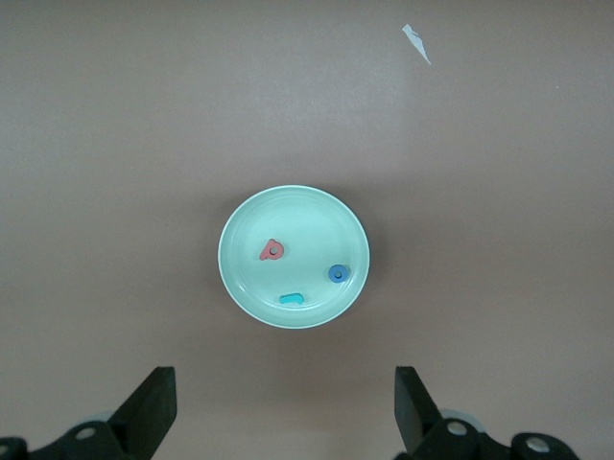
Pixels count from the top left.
In reality, the green plate at pixel <293, 254> is 20 cm wide.
The camera is separated from the green plate at pixel <293, 254> by 51 cm.
